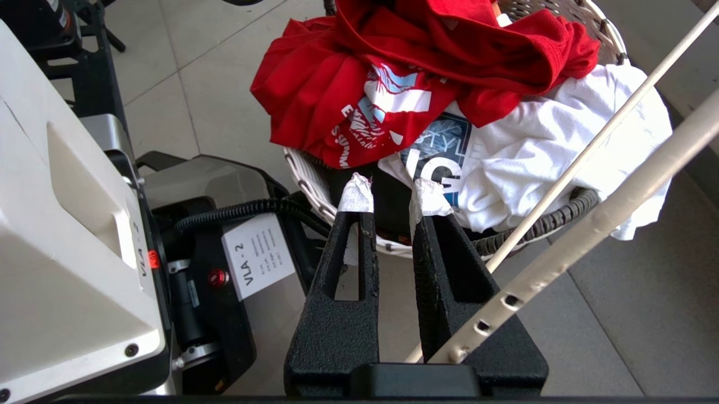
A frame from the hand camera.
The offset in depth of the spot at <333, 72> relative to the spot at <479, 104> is 5.7 cm.
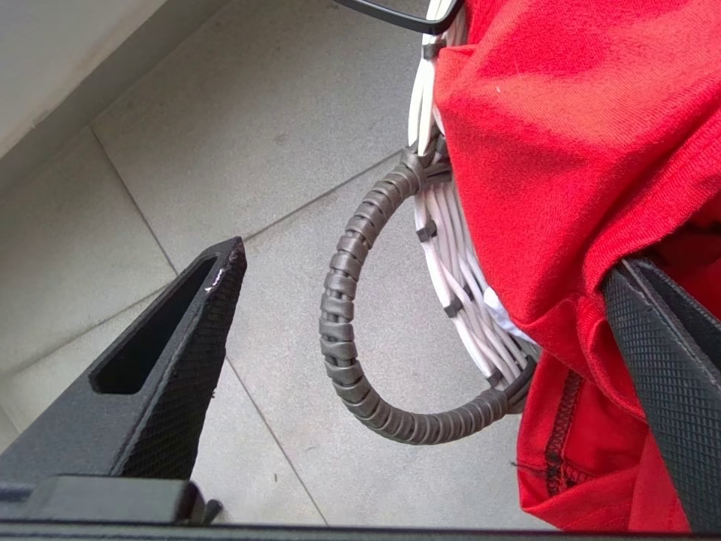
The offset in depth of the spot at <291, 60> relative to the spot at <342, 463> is -16.2 cm.
